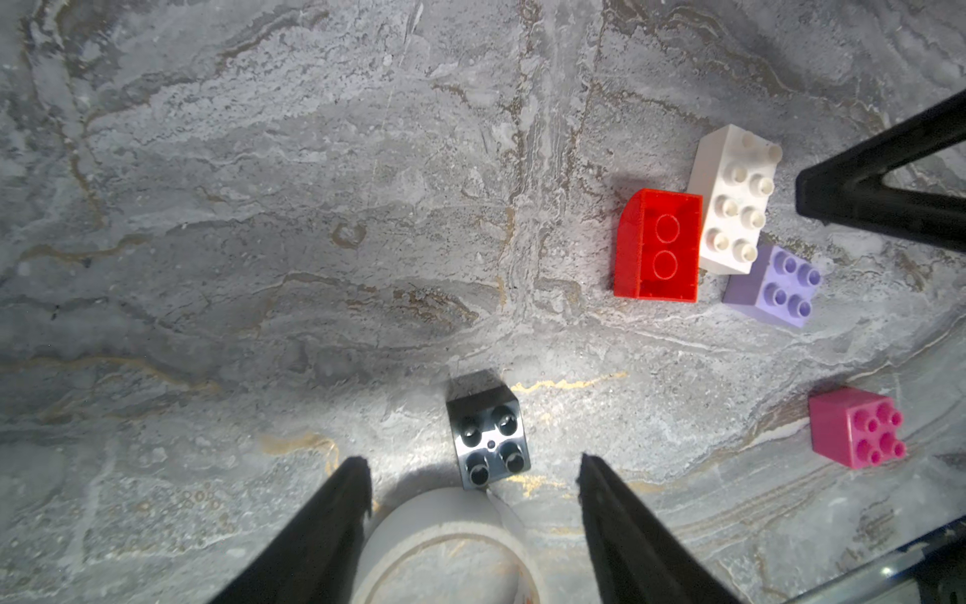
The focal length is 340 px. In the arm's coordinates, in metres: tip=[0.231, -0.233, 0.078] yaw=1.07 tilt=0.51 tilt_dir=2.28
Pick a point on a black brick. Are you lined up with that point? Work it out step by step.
Black brick: pixel (489, 436)
Going straight down, the gripper lands at: (449, 403)
Offset right in the image ≈ 0.017 m
Offset up in the image ≈ -0.011 m
Image right, in the arm's axes = (cos(yaw), sin(yaw)) = (cos(1.07), sin(1.07)) = (0.480, 0.877)
Image up, in the arm's axes = (-sin(yaw), cos(yaw)) = (-0.877, 0.480)
Move = offset right × image right + offset up × image up = 0.017 × (0.480, 0.877) + (-0.011) × (-0.877, 0.480) = (0.018, 0.010) m
New position = tip + move = (0.231, -0.233) + (0.018, 0.010) = (0.249, -0.223) m
Distance to move = √(0.018² + 0.010²) = 0.021 m
Lined up (within 0.02 m)? 0.021 ≥ 0.02, so no
